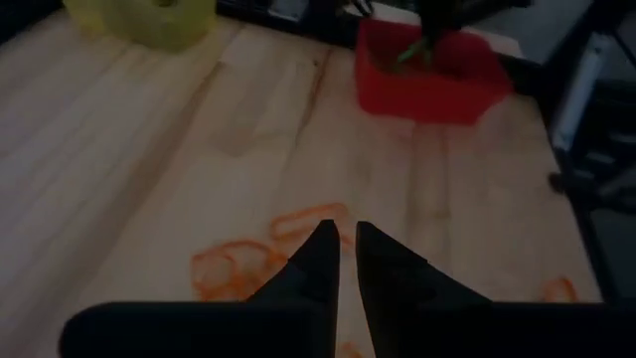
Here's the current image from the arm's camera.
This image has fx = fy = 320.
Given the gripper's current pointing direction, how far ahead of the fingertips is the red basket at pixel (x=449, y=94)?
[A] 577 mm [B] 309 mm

B

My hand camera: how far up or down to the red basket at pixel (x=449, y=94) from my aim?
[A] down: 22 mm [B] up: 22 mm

B

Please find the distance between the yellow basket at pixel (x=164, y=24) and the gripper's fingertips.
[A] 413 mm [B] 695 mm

A

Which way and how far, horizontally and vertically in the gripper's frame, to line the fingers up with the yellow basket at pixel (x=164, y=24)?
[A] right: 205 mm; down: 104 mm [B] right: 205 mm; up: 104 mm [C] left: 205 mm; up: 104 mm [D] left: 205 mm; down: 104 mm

C

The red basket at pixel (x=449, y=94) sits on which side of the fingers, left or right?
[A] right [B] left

A

